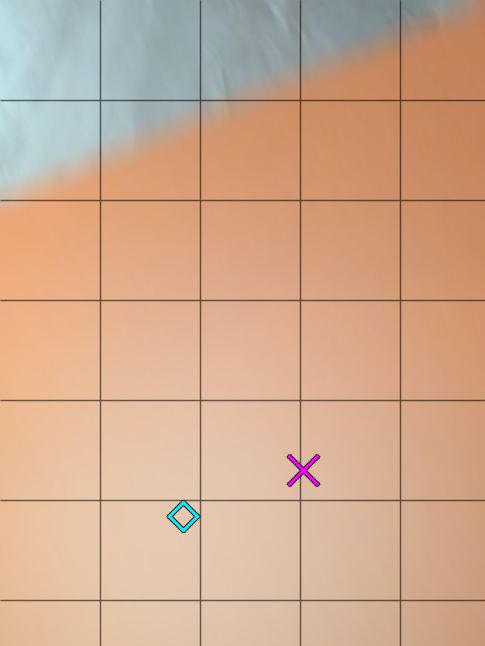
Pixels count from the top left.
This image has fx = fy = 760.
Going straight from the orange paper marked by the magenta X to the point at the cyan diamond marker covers 12 mm.
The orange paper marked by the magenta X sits 73 mm from the camera.
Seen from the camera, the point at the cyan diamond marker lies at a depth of 71 mm.
